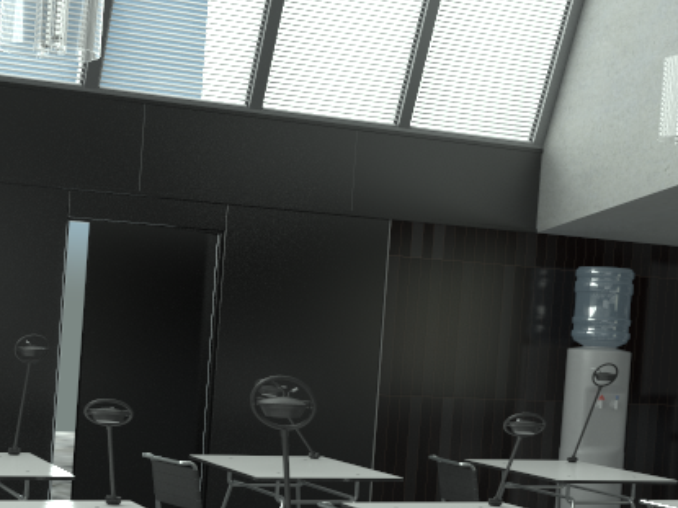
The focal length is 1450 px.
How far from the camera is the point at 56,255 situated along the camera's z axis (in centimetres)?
820

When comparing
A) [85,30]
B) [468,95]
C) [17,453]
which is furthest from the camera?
[468,95]

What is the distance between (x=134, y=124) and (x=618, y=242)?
3.41 m

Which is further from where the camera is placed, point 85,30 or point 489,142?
point 489,142

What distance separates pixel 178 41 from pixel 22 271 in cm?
159

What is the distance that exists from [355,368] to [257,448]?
2.62ft

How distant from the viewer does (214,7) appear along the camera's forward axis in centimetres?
842

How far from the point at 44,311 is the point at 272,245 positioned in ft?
4.66

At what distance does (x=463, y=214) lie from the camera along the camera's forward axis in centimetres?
927

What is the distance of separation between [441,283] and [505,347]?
2.06 ft

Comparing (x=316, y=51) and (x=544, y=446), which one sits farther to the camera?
(x=544, y=446)

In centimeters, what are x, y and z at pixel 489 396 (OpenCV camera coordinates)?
(97, 92, 933)

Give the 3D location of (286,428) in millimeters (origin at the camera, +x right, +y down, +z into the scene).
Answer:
(-117, 394, 3247)

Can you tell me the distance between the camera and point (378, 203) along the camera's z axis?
901cm

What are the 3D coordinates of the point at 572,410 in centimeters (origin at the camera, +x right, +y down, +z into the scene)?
(150, 101, 922)

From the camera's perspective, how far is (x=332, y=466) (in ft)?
21.9

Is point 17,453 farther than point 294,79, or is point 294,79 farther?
point 294,79

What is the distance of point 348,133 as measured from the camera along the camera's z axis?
8.95 m

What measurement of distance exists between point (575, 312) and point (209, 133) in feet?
8.68

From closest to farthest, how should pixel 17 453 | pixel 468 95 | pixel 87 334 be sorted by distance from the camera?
pixel 17 453 < pixel 87 334 < pixel 468 95

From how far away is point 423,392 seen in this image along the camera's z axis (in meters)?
9.13

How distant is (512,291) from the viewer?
9.41 meters

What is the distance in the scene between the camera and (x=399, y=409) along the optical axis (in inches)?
357
